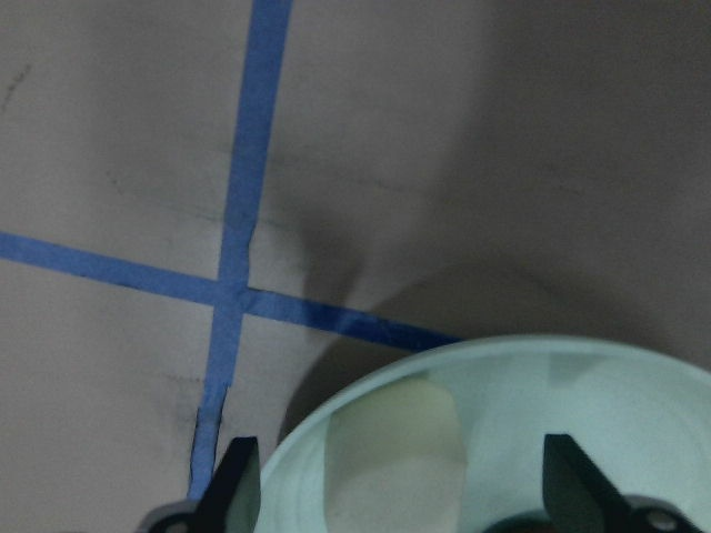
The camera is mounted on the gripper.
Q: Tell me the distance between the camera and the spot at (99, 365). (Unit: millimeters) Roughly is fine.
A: Roughly 174 millimeters.
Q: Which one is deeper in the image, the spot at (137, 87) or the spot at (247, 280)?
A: The spot at (247, 280).
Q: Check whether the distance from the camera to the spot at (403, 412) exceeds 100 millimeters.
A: Yes.
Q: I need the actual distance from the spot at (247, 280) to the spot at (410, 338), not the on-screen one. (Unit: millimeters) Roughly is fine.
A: Roughly 53 millimeters.
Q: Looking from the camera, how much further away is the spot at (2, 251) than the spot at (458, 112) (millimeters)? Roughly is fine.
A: Roughly 26 millimeters.
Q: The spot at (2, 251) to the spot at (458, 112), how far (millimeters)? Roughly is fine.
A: Roughly 141 millimeters.
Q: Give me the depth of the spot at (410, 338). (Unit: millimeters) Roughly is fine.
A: Roughly 161 millimeters.
